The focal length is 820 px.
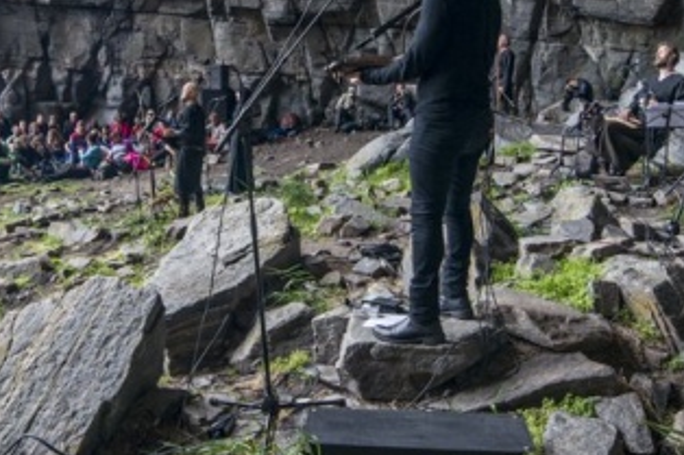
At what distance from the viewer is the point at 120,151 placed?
19.9 m

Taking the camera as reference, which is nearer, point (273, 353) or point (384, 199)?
point (273, 353)

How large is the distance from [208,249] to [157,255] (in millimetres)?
2848

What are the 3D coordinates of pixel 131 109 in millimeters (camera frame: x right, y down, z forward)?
(-6461, -3599, 24178)

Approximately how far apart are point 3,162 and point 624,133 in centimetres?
1412

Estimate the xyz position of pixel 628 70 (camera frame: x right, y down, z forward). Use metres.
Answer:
(6.73, -3.83, 20.19)

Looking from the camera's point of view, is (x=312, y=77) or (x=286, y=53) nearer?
(x=286, y=53)

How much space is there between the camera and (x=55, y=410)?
466cm

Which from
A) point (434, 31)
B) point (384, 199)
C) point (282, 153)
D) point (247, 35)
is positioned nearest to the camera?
point (434, 31)

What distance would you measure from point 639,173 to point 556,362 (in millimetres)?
6834

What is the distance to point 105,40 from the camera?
2409cm

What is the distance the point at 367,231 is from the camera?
8424 mm

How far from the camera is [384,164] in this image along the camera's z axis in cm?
1227

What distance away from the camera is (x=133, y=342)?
4890 millimetres

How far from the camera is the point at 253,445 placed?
177 inches

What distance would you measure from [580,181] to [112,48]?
17.9m

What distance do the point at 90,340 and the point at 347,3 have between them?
19132 millimetres

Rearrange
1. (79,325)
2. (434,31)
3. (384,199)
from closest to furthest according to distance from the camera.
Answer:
(434,31), (79,325), (384,199)

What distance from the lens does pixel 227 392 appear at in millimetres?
5361

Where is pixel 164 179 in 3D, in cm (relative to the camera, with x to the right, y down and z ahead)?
(-348, -94, 1563)

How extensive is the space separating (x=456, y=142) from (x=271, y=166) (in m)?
14.2

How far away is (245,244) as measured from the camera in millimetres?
6613

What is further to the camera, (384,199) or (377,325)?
(384,199)
